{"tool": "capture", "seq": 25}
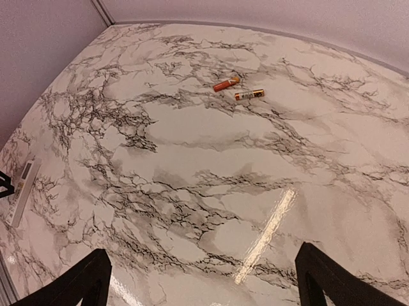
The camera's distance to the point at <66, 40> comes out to 24.2 inches.
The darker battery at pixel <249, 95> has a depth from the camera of 12.2 inches.
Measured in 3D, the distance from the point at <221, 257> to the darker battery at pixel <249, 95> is 8.8 inches.
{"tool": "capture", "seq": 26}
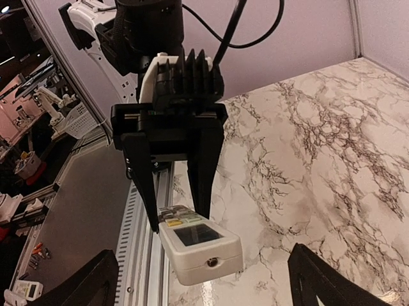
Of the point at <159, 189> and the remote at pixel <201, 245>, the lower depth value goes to the remote at pixel <201, 245>.
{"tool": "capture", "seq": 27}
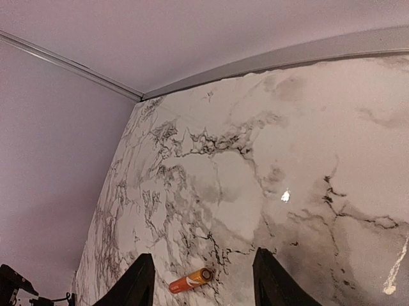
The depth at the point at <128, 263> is 10.2 inches.
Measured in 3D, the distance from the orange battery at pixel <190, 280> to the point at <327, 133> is 5.0 inches.
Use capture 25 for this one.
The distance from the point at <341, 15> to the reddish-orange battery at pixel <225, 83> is 10.3 inches.
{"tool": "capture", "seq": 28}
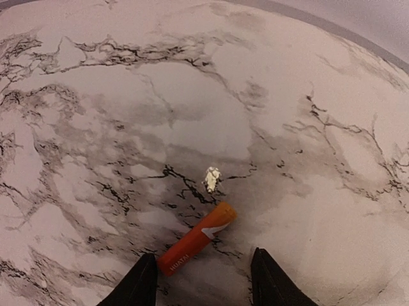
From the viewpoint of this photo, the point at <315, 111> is 4.6 inches away.
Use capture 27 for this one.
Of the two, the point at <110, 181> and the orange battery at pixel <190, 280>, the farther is the point at <110, 181>.
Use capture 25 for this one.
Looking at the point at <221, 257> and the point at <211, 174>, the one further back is the point at <211, 174>.
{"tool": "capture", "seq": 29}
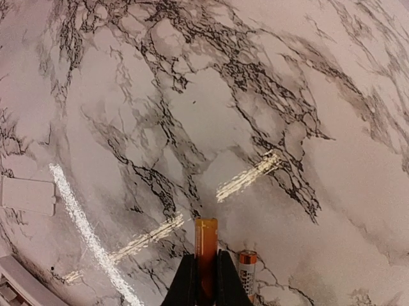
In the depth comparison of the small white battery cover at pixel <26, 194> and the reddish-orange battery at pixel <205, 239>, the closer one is the reddish-orange battery.
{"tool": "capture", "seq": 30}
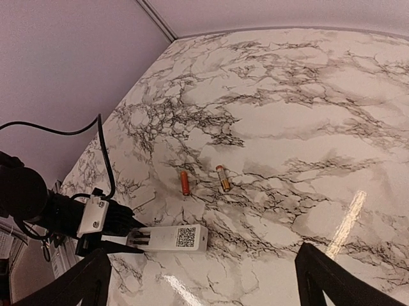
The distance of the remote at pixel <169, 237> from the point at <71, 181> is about 20.3 inches.
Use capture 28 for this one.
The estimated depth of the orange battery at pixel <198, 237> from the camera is 3.6 inches.
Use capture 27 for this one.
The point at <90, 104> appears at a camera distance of 26.0 inches.
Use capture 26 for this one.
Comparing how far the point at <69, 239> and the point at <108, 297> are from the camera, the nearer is the point at <108, 297>.
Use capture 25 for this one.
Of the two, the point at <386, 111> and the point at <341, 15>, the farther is the point at <341, 15>.
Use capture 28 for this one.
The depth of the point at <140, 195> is 4.1 inches.
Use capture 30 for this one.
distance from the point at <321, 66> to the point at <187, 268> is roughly 15.2 inches
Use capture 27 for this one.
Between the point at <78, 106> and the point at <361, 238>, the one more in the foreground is the point at <361, 238>.
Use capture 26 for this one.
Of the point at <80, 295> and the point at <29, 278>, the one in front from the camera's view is the point at <80, 295>.
